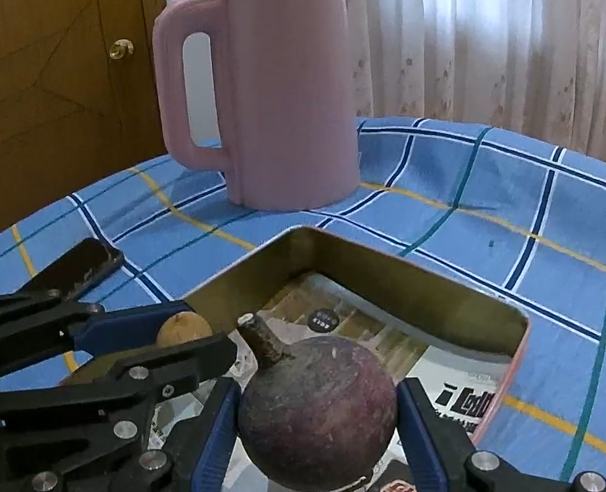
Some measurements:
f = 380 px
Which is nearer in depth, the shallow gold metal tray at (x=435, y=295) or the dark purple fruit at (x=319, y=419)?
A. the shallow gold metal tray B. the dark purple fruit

B

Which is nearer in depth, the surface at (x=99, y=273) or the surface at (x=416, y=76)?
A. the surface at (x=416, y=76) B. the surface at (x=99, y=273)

B

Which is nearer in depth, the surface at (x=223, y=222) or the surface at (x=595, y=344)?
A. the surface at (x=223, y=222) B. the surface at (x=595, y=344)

B

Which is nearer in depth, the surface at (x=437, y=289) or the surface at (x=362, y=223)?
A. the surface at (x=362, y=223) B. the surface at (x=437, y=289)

B

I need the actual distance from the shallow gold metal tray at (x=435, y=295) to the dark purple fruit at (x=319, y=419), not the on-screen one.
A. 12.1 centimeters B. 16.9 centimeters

A

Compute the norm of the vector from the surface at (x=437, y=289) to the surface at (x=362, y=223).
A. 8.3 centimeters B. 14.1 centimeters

B

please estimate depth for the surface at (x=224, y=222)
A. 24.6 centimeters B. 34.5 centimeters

B

